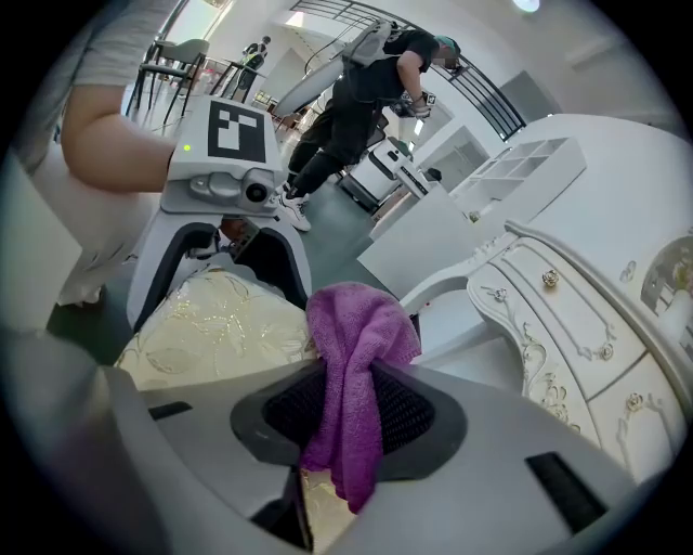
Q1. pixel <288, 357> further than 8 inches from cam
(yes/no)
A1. No.

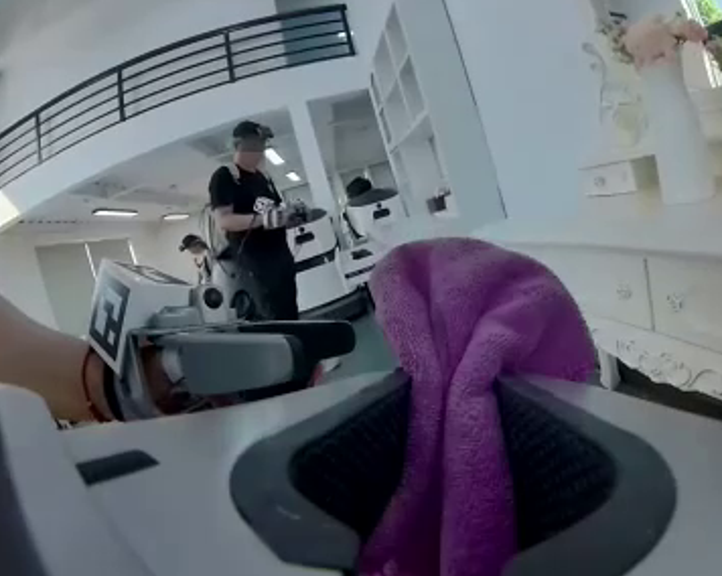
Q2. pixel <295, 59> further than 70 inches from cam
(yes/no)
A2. Yes.

